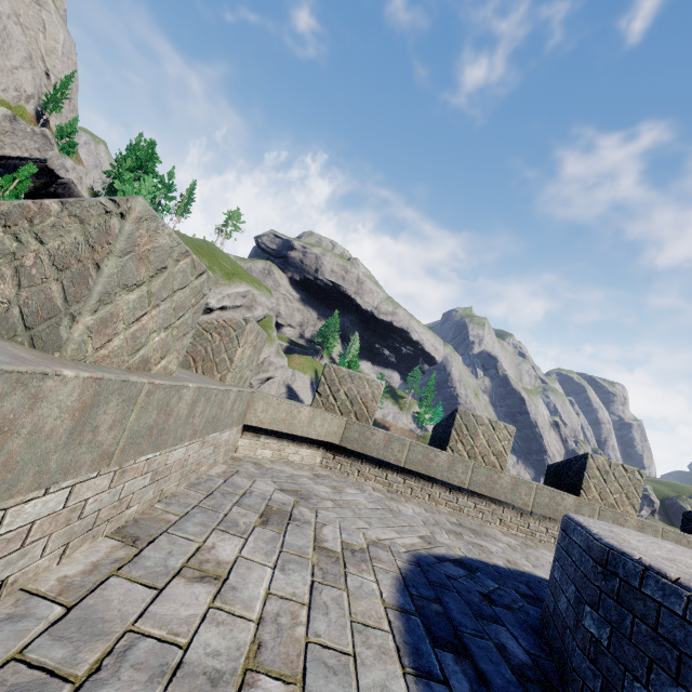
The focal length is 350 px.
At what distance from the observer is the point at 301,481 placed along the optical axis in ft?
17.3

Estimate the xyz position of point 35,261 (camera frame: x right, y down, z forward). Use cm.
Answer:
(-166, -45, 185)

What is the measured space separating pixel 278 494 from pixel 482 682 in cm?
271

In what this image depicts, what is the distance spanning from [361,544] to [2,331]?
3.43 meters

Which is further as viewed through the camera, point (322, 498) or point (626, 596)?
point (322, 498)

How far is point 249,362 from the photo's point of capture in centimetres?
553

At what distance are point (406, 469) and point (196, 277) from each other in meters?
5.68

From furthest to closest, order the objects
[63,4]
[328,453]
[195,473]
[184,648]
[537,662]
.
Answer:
1. [63,4]
2. [328,453]
3. [195,473]
4. [537,662]
5. [184,648]

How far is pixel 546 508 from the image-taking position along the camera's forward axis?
6.90 m

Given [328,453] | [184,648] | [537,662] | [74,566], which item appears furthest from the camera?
[328,453]

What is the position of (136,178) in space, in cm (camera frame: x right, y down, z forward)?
(-2806, -2241, 4641)

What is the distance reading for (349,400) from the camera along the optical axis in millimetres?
7344

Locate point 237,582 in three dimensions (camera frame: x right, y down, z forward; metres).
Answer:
(-0.70, 1.53, 2.23)

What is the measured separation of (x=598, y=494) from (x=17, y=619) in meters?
9.19

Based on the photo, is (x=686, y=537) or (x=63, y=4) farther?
(x=63, y=4)

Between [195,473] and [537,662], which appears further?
[195,473]

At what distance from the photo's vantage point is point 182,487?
3492 millimetres

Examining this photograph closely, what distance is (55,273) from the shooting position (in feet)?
6.07

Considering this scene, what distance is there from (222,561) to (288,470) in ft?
10.7

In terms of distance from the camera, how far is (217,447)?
4.34m

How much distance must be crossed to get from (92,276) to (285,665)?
2242 mm

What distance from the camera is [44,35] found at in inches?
2175

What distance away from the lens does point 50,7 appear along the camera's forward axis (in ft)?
187
